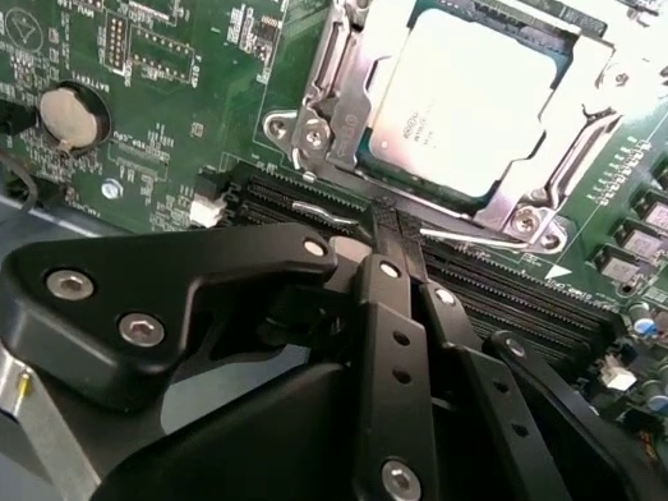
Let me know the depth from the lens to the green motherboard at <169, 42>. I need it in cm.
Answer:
~15.4 centimetres
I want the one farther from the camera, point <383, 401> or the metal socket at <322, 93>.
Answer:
the metal socket at <322, 93>
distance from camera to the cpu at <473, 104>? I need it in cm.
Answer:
~13.7 centimetres
